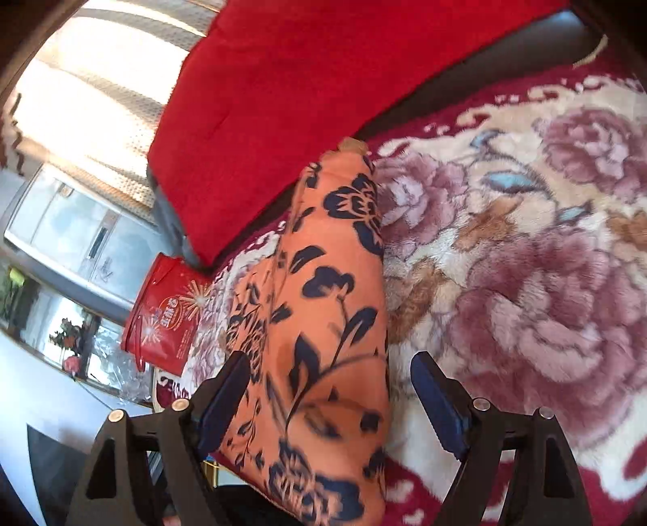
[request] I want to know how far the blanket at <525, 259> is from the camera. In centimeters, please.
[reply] 11.5 cm
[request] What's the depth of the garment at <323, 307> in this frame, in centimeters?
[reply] 13.5 cm
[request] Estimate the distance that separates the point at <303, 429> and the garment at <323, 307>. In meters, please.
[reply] 0.066 m
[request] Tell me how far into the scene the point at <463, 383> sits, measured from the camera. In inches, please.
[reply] 4.7 in
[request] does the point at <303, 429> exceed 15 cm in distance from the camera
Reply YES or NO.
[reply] NO
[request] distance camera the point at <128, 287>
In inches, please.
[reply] 40.4 in
